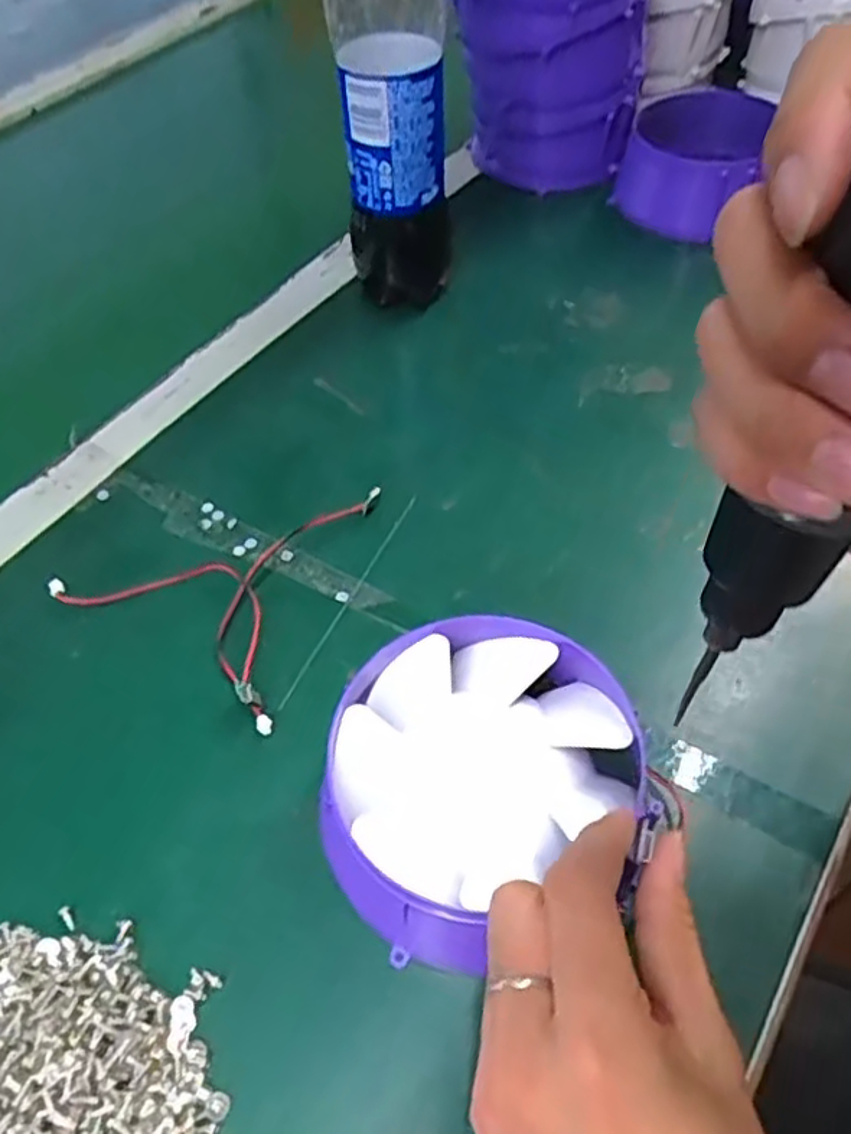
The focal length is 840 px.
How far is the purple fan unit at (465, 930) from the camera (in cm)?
31.4
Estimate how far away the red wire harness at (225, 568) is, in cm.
41.3
